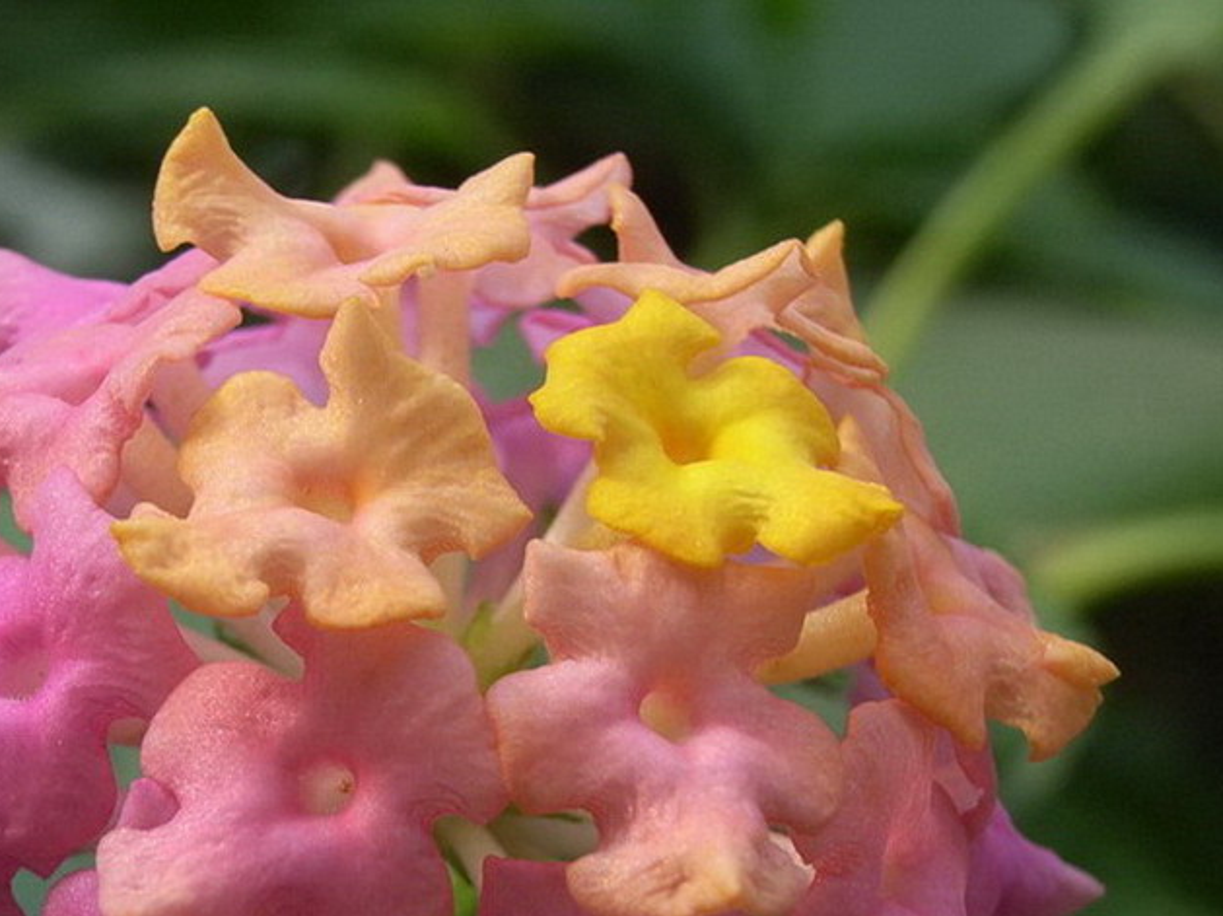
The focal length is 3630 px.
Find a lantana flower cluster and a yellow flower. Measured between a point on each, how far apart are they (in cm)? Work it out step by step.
Lantana flower cluster: pixel (438, 720), depth ≈ 9.7 cm
Yellow flower: pixel (702, 442), depth ≈ 10.3 cm
Gap in the image plane ≈ 1.1 cm
Depth gap = 10.3 - 9.7 = 0.6 cm
Distance = sqrt(gap in the image plane^2 + depth gap^2) = sqrt(1.1^2 + 0.6^2) = 1.3 cm
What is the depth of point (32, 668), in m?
0.101
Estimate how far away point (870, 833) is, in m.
0.099
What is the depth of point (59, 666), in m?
0.099
